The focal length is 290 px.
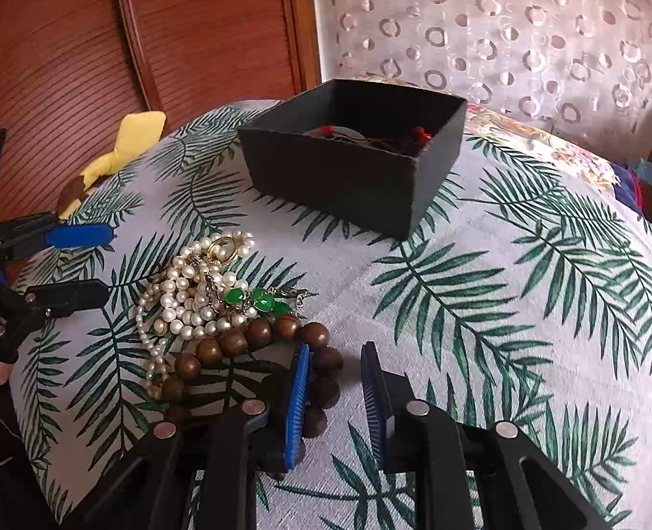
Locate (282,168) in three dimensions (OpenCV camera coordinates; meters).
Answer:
(-0.029, -0.064, 0.187)

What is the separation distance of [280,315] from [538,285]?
0.485 feet

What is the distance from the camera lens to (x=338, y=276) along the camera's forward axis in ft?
0.527

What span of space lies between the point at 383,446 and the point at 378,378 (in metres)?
0.028

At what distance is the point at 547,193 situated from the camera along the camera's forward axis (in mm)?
194

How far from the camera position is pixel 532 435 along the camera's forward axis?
0.090m

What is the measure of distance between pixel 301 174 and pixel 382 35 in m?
2.112

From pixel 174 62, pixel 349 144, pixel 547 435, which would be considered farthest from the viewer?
pixel 174 62

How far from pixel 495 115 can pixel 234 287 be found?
134.9 centimetres

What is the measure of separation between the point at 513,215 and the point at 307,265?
0.499ft

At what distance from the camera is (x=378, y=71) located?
5.871ft

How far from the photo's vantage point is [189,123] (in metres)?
0.383

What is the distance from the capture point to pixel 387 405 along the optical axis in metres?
0.079

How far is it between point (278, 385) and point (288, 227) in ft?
0.396

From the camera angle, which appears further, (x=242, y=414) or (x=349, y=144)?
(x=349, y=144)

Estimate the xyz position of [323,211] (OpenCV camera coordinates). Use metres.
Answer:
(-0.002, -0.036, 0.196)

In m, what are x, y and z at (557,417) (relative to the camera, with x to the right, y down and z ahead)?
(0.109, 0.071, 0.091)

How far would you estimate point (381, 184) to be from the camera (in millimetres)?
150

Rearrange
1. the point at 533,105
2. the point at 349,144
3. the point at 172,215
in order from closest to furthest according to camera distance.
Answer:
the point at 349,144 → the point at 172,215 → the point at 533,105

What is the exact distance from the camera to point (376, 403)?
3.17 inches

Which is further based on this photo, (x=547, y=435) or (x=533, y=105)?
(x=533, y=105)

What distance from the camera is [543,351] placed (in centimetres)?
11.4

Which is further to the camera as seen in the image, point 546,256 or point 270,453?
point 546,256
